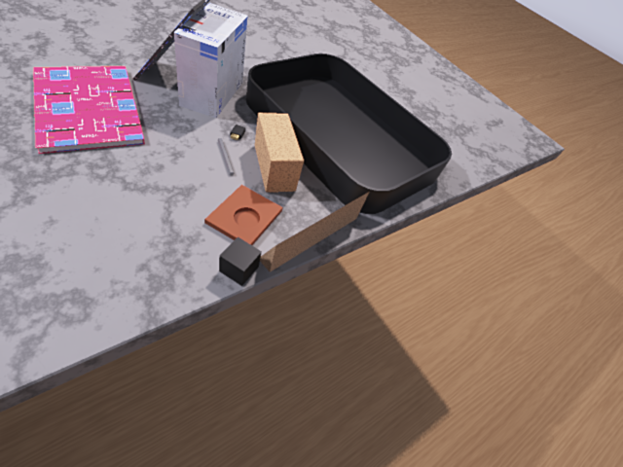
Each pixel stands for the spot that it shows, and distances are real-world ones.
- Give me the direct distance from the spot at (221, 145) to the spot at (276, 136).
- 96mm
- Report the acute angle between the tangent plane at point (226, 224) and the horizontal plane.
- 1°
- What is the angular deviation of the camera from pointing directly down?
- 40°
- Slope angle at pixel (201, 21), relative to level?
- 0°
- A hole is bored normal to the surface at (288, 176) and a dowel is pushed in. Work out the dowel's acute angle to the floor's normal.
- 90°
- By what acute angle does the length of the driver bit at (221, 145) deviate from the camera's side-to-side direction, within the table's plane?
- 69°
